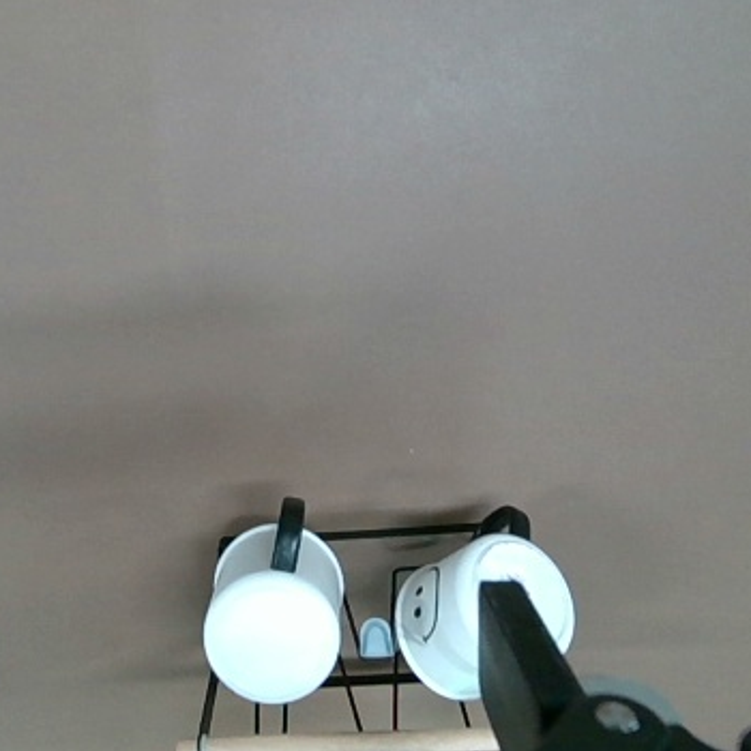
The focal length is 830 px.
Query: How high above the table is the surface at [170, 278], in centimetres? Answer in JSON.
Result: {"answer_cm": 0.0}
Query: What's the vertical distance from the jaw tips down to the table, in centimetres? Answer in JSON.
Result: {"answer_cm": 47.3}
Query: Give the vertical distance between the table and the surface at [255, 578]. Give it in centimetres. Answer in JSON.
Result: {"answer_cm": 13.4}
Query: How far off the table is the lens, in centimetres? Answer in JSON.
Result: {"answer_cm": 62.7}
